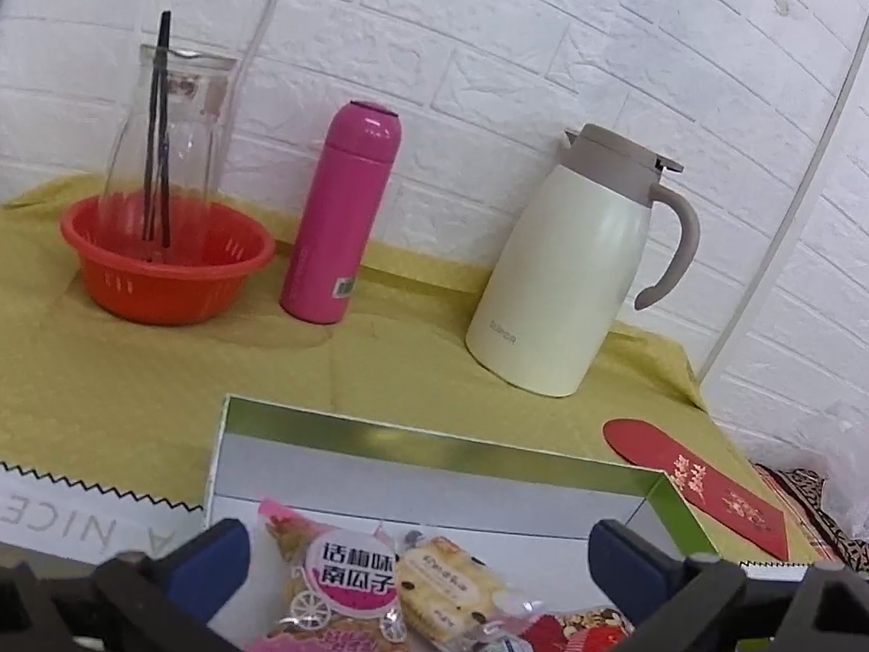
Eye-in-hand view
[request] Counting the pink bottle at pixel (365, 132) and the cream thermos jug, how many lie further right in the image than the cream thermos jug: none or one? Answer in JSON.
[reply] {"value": "none"}
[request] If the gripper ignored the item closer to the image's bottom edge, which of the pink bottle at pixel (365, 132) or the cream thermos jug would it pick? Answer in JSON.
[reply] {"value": "the pink bottle"}
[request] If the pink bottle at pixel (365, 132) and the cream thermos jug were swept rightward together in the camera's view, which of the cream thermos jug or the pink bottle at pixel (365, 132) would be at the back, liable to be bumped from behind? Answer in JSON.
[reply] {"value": "the pink bottle"}
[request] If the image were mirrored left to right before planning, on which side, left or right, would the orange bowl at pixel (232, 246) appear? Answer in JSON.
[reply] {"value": "right"}
